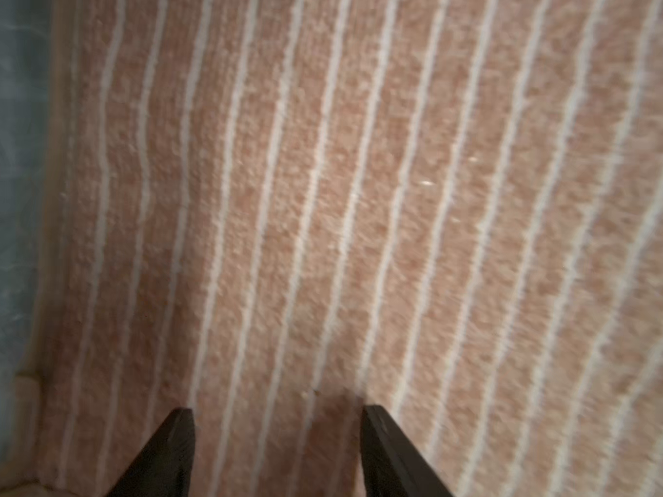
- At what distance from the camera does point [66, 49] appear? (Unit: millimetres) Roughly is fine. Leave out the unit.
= 85
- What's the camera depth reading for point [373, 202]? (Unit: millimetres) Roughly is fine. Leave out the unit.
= 97
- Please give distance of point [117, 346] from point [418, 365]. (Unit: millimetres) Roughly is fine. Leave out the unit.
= 96
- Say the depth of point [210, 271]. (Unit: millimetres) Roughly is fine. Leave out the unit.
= 98
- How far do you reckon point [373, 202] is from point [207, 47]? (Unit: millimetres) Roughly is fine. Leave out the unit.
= 64
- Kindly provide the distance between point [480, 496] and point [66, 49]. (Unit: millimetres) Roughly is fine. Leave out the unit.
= 181
